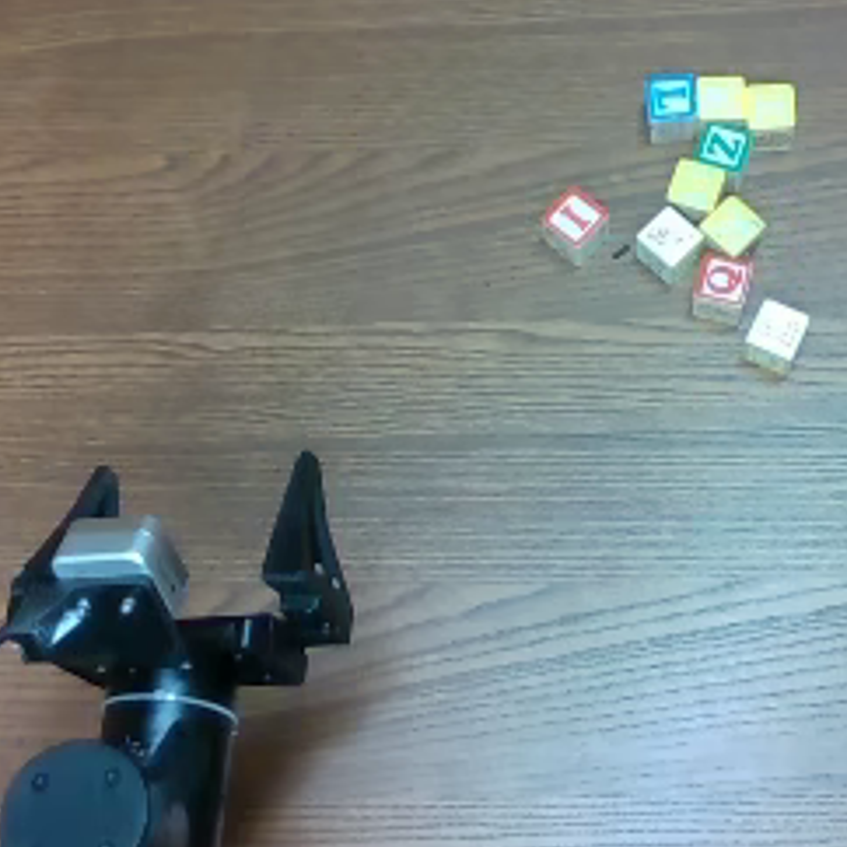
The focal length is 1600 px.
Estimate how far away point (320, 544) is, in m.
0.750
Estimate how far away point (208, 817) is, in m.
0.685
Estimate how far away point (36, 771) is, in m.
0.606
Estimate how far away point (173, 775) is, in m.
0.677
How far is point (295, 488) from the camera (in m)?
0.737
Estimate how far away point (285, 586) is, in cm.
70.1
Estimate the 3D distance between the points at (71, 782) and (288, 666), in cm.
13.5
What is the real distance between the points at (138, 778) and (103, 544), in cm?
19.4
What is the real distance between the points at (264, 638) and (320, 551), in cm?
6.2
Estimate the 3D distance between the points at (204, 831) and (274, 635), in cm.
9.4
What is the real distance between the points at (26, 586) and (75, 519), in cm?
4.1
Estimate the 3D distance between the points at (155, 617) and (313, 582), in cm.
7.3
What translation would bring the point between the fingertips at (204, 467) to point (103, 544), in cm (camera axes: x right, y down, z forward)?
-5.0, 3.8, 0.5
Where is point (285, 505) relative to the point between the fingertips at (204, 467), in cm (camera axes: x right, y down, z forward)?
4.6, 1.5, -4.1
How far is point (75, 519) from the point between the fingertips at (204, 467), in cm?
6.4
